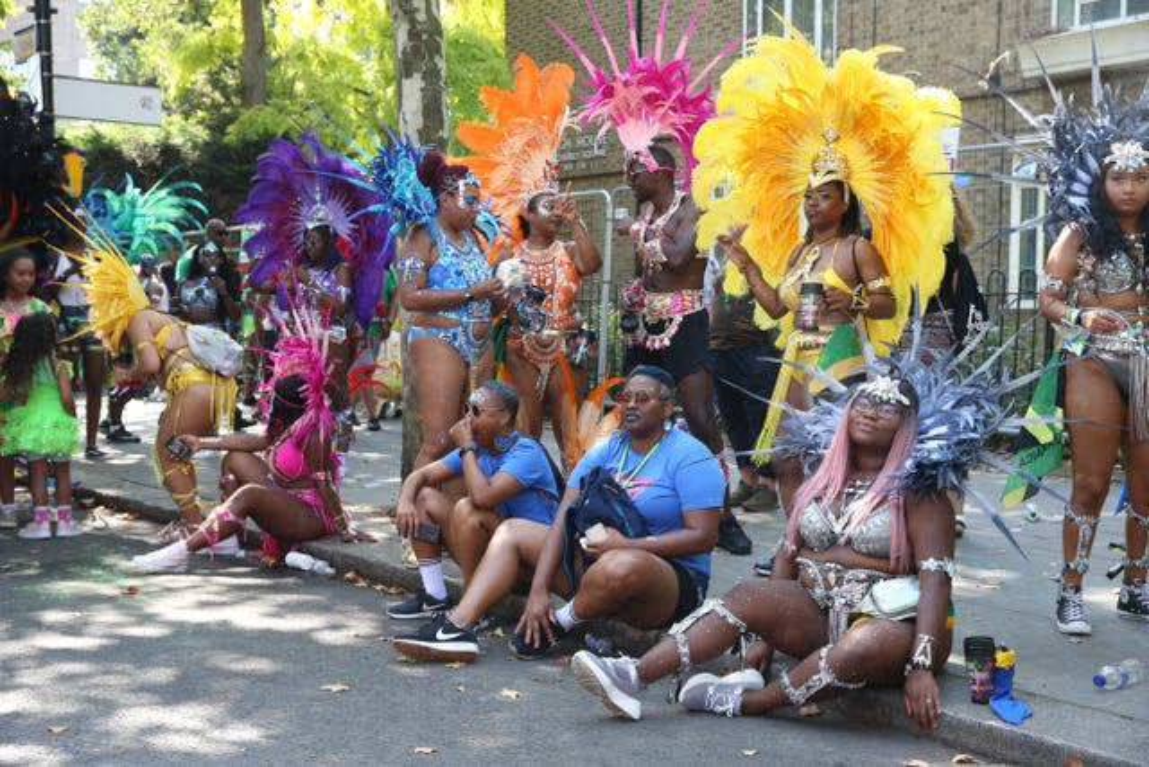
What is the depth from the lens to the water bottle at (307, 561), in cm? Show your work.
Edges: (284, 557), (335, 571)
True size parallel to the image plane ≈ 29.4 cm
Apparent size = √((335 − 284)² + (571 − 557)²) = 53 px
Focal length ≈ 1330 px
Depth = focal length × true size ÷ apparent size = 1330 × 29.4 ÷ 53 = 737.8 cm
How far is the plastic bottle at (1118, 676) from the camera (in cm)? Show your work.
Edges: (1092, 682), (1144, 668)
True size parallel to the image plane ≈ 19.2 cm
Apparent size = √((1144 − 1092)² + (682 − 668)²) = 54 px
Depth = focal length × true size ÷ apparent size = 1330 × 19.2 ÷ 54 = 472.9 cm
